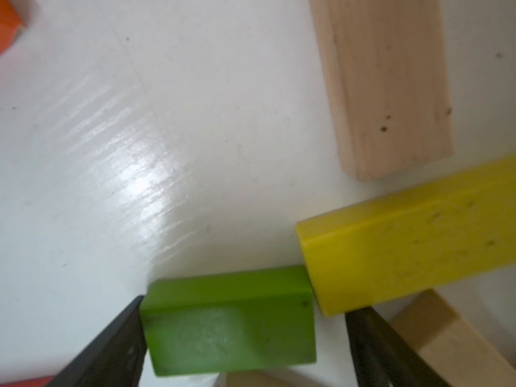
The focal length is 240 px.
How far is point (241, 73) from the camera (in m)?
0.08
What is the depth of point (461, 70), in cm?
8.1
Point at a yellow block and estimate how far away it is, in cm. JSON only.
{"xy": [493, 216], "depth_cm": 7.8}
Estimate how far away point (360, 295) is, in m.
0.08
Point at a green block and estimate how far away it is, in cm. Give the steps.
Location: (230, 321)
Endpoints: (144, 331), (313, 314)
Apparent size = √((313 − 144)² + (331 − 314)²) = 170 px
Actual size ≈ 6.0 cm
Distance from the camera = focal length × actual size / apparent size = 240 × 6.0 / 170 = 8.5 cm
